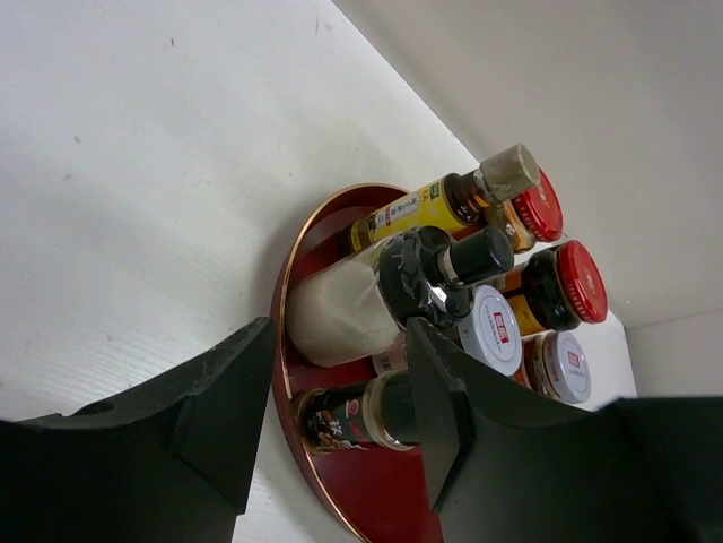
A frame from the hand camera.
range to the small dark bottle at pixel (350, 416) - 231 millimeters
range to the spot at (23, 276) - 200 millimeters
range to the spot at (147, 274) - 240 millimeters
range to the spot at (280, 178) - 335 millimeters
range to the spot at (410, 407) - 205 millimeters
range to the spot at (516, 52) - 505 millimeters
